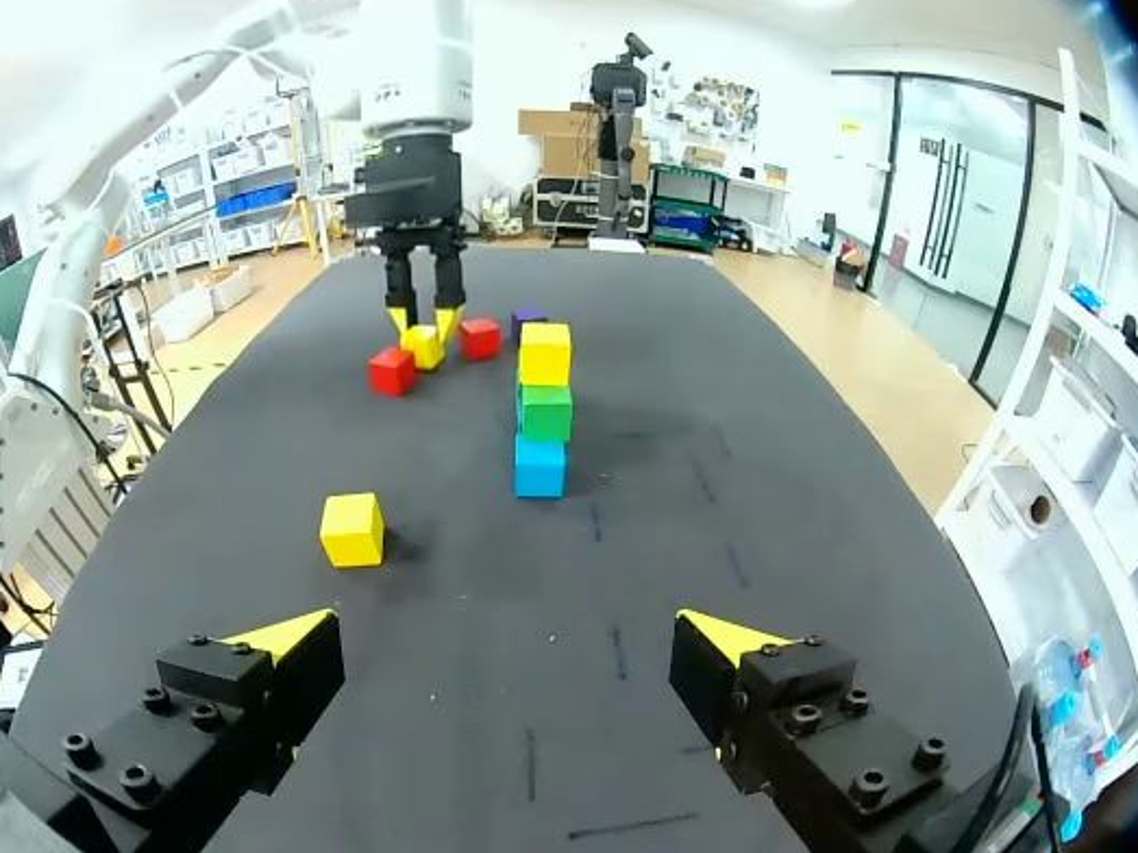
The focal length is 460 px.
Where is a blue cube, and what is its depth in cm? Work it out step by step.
Position in the image: (540, 462)
Edge pixels: (539, 498), (542, 441)
Size in the image = √((542 − 539)² + (498 − 441)²) = 57 px
Actual size ≈ 3.7 cm
Distance = focal length × actual size / size in the image = 460 × 3.7 / 57 = 29.9 cm
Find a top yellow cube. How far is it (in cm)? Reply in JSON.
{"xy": [545, 342], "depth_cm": 27.1}
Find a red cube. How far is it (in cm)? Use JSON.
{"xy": [390, 368], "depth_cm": 37.4}
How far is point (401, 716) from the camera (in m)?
0.186
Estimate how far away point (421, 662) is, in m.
0.209
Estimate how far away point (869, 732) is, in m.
0.046
